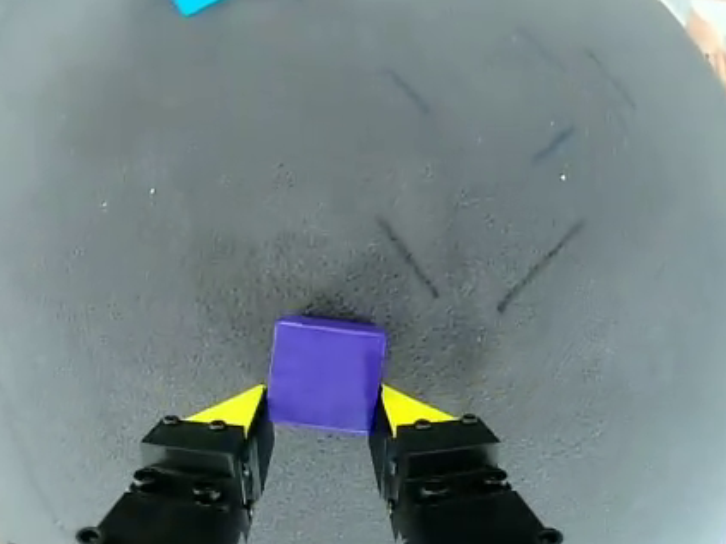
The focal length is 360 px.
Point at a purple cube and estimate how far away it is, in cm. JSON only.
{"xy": [326, 371], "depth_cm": 9.2}
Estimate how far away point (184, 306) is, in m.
0.127
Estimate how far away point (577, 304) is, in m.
0.120
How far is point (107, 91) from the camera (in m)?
0.148
